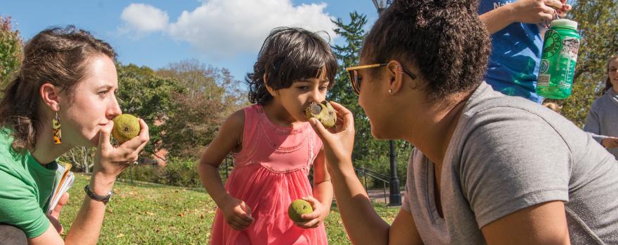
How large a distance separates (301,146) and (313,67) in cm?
47

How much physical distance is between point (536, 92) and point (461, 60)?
3.72ft

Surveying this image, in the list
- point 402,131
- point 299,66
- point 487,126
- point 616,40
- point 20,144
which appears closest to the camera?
point 487,126

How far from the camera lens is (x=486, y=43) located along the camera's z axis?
172 centimetres

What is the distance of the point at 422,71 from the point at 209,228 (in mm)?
6518

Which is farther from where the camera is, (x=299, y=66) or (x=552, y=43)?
(x=299, y=66)

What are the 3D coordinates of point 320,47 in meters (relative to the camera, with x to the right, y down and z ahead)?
(0.06, -0.43, 3.20)

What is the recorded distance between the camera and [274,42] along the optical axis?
3.22 m

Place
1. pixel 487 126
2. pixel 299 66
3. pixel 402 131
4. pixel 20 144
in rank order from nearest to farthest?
pixel 487 126 < pixel 402 131 < pixel 20 144 < pixel 299 66

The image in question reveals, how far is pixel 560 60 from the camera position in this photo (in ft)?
8.19

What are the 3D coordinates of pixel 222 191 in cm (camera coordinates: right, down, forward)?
(-47, 37, 298)

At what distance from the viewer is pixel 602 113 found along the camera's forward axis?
568cm

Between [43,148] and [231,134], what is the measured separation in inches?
42.6

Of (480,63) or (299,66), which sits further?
(299,66)

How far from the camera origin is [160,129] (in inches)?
1117

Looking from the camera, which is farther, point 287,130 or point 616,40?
point 616,40

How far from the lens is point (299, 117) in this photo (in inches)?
123

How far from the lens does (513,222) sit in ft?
4.58

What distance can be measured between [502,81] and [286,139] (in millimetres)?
1194

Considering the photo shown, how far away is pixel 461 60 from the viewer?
5.40ft

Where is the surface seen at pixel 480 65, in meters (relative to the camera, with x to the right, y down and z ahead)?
(0.51, -0.17, 1.71)

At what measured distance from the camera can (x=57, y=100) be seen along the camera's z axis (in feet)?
7.58

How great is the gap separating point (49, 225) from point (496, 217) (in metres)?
1.73
